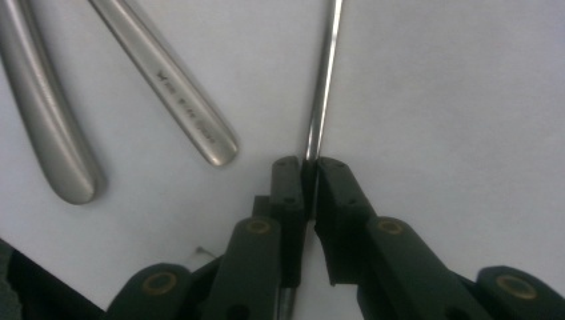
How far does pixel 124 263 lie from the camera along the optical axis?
0.112 metres

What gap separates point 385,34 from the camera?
0.103m

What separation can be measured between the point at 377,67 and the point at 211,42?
60 mm

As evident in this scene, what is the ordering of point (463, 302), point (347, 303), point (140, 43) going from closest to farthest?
1. point (463, 302)
2. point (140, 43)
3. point (347, 303)

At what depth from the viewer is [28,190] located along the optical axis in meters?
0.106

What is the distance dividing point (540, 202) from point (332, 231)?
9.9 cm

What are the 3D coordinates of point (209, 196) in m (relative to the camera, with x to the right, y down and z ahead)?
(-0.027, 0.014, 0.109)

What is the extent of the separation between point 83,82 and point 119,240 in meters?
0.059

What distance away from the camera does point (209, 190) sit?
0.109 metres

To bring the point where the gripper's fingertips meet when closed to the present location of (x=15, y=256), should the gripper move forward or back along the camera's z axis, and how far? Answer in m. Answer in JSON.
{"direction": "forward", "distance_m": 0.041}

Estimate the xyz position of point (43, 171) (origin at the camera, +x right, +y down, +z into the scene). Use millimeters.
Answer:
(-83, 4, 100)

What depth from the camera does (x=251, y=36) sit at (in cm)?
10.1

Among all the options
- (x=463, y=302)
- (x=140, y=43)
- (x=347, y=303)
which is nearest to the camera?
(x=463, y=302)

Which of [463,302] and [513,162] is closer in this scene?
[463,302]

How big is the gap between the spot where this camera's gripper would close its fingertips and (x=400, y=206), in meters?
0.039

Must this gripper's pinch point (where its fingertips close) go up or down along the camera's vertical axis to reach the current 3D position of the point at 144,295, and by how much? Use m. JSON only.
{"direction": "down", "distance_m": 0.016}

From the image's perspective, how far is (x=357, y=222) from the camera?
0.068 meters

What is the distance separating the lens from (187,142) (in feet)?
0.346

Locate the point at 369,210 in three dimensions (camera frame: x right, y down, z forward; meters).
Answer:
(0.021, 0.012, 0.068)

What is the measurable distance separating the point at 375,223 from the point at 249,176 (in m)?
0.055

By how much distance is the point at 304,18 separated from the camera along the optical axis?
0.330 ft

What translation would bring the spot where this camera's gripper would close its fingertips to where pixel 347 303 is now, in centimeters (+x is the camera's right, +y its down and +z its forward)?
(1.8, 5.2, 0.6)

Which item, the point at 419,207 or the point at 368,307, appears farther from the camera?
the point at 419,207

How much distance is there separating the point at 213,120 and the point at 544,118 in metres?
0.124

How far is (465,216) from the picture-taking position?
4.50 inches

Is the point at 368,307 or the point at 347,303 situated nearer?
the point at 368,307
